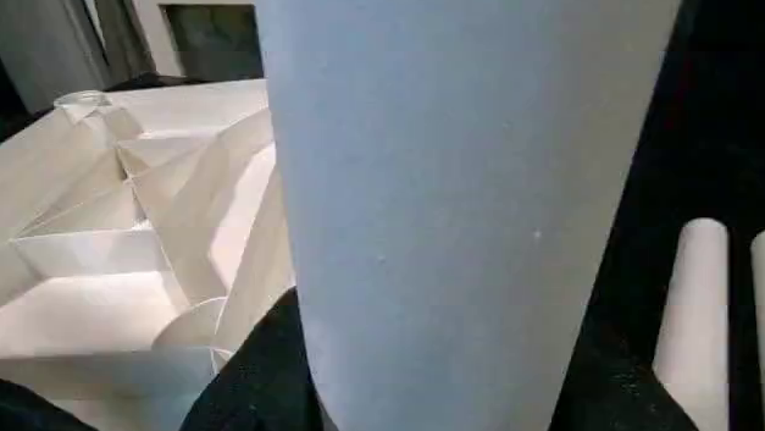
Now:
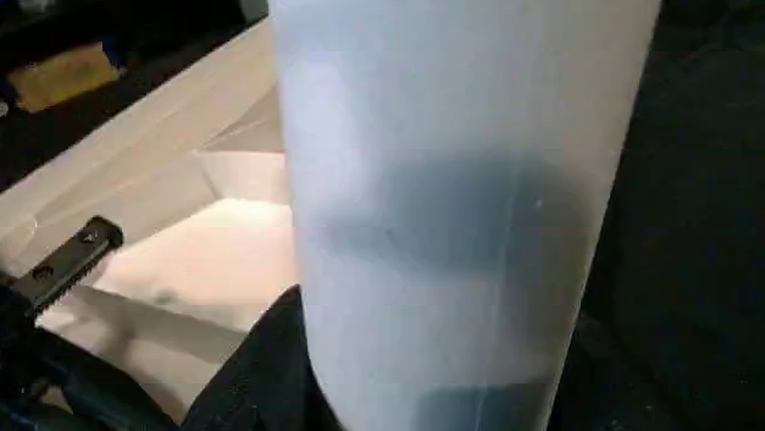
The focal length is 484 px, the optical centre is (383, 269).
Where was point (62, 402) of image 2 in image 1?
out of view
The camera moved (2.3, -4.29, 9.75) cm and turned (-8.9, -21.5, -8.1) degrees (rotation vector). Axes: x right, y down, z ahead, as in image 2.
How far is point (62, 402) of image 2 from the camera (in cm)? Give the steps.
Same point in image 1: out of view, so can't triangulate
Depth by eye ≈ 19.2 cm
